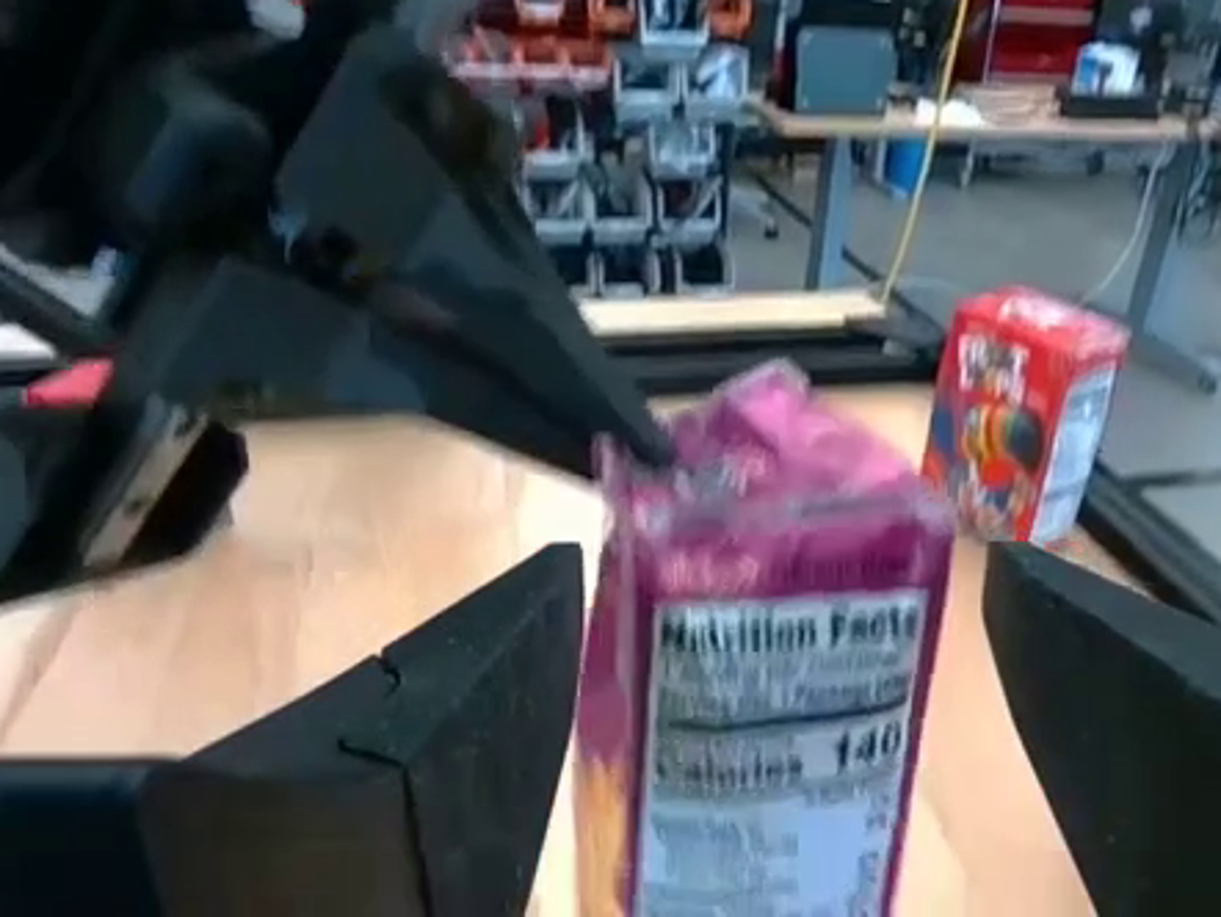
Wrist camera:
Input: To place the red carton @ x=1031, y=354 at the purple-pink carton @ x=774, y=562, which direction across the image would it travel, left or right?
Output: left
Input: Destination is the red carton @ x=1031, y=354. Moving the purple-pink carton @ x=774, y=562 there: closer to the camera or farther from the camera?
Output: farther
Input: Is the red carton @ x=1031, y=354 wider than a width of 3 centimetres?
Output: yes
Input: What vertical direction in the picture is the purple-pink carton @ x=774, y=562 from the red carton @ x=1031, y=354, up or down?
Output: down
